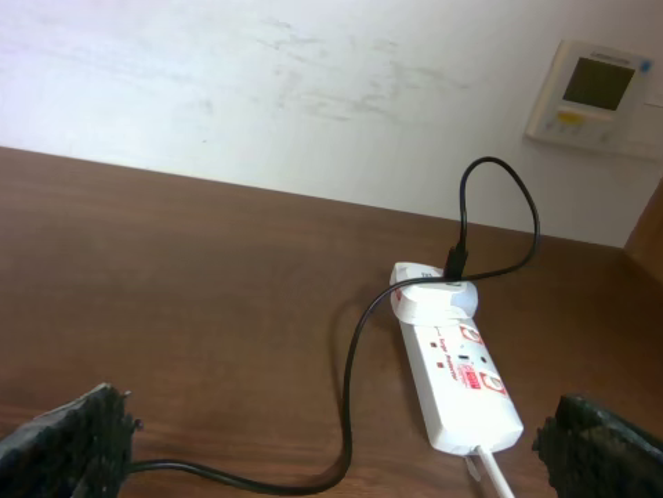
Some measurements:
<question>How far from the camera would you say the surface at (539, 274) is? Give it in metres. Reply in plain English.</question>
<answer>The surface at (539, 274) has a depth from the camera of 0.569 m.</answer>
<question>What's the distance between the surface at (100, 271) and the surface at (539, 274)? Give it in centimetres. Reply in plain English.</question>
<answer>Going straight from the surface at (100, 271) to the surface at (539, 274) covers 50.1 cm.</answer>
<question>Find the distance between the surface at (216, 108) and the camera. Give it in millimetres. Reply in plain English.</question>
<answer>From the lens, the surface at (216, 108) is about 567 mm away.</answer>
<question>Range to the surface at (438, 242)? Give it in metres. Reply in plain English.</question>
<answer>Looking through the camera, the surface at (438, 242) is about 0.585 m away.</answer>
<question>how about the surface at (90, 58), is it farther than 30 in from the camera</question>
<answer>no</answer>
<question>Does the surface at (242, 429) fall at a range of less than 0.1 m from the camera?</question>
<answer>no</answer>
